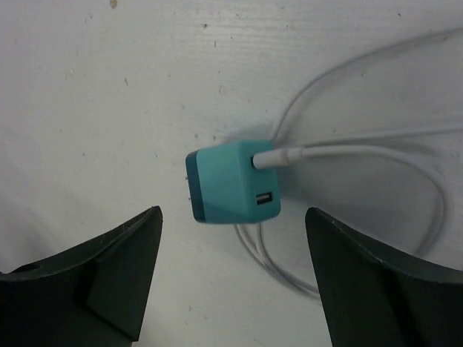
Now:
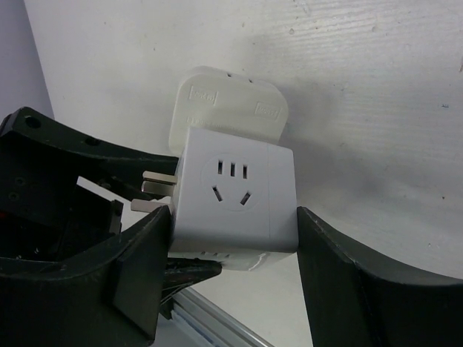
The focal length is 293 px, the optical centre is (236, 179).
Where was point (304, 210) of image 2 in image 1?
on the gripper
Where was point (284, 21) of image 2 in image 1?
hidden
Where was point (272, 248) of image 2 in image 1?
moved
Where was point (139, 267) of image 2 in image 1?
on the gripper
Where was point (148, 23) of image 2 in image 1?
[12, 177]
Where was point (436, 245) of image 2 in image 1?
out of view
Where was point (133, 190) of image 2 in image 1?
moved
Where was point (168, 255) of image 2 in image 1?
on the gripper
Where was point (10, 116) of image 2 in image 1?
moved
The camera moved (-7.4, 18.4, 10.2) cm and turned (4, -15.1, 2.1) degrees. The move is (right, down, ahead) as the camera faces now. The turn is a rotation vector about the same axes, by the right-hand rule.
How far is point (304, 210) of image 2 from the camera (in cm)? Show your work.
Same point in image 1: it moves with the camera, so can't triangulate
Depth by eye ~ 13.5 cm
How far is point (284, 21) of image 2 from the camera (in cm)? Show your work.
Same point in image 1: hidden, so can't triangulate
Depth by eye ~ 18.7 cm
